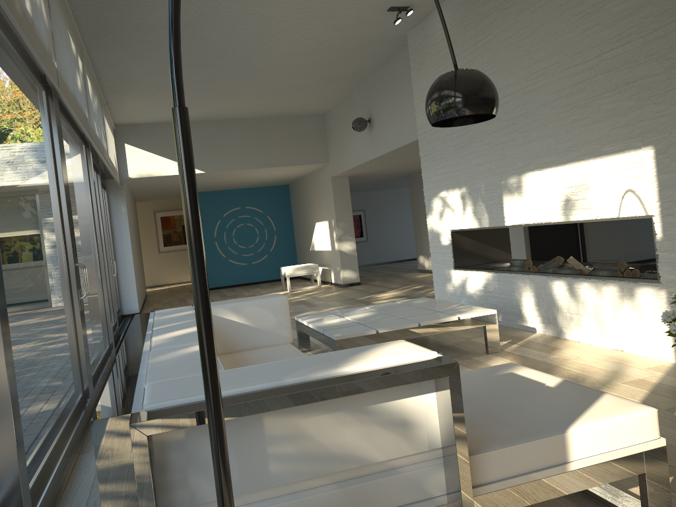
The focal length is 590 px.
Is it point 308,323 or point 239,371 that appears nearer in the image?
point 239,371

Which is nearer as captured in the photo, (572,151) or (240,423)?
(240,423)

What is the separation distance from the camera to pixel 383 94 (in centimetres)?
760

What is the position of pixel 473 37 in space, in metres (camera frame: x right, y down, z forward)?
(1.19, -1.83, 5.14)

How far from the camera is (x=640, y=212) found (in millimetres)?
3572

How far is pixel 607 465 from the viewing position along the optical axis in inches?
65.8

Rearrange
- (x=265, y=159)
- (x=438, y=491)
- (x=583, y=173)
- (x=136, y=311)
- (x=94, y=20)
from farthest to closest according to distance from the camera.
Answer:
(x=265, y=159)
(x=136, y=311)
(x=94, y=20)
(x=583, y=173)
(x=438, y=491)

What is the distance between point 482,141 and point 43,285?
146 inches

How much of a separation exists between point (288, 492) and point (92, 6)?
4.65m

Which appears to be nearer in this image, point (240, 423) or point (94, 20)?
point (240, 423)

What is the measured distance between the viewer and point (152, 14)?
16.8 ft

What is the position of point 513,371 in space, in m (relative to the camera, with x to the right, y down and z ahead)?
(0.69, 0.49, 2.30)

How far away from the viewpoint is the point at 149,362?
1.82 m

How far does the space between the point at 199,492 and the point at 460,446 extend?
0.63 m

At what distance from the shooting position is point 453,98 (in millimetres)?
2162

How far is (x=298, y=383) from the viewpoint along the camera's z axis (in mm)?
1398

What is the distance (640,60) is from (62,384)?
12.3ft

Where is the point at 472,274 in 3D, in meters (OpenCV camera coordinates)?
(1.29, 0.27, 5.62)

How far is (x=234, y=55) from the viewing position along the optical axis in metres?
6.48

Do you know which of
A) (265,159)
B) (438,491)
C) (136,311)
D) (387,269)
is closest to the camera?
(438,491)

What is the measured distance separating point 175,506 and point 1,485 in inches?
39.2

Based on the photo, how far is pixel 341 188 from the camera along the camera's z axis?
33.9 feet

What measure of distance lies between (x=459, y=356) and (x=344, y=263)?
6192mm
